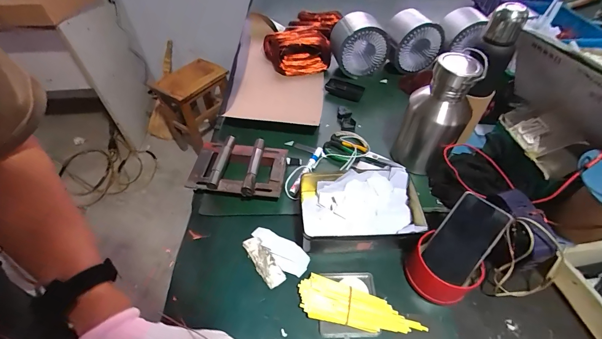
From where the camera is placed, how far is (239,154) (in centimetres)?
67.8

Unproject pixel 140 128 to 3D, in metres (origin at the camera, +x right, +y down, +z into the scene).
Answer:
(-1.019, -0.260, 1.907)

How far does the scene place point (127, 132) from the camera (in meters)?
1.847

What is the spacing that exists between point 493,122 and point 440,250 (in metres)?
0.456

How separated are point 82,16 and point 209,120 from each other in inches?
33.48

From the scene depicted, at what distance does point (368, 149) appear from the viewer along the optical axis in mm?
714

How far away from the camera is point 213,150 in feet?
2.259

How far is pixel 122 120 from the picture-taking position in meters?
1.845

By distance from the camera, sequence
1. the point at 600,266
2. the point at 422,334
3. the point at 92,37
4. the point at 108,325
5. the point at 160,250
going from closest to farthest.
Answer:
the point at 108,325 < the point at 422,334 < the point at 600,266 < the point at 160,250 < the point at 92,37

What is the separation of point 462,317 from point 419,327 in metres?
0.077

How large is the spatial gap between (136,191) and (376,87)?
132.6 cm

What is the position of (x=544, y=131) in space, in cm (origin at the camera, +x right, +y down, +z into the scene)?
(51.8, -8.1, 63.9)

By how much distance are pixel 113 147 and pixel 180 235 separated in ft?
2.706

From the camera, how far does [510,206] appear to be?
49.6 centimetres

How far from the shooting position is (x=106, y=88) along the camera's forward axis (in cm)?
180.7

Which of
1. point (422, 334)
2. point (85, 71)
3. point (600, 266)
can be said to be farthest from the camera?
point (85, 71)

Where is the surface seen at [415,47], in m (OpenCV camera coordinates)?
(0.351, -0.373, 0.919)

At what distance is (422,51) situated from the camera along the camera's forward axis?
930 mm

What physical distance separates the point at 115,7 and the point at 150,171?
3.042 ft

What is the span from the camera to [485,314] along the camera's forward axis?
491mm

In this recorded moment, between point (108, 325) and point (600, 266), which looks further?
point (600, 266)

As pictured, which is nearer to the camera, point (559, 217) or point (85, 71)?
point (559, 217)

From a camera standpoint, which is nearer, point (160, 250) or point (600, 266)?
point (600, 266)
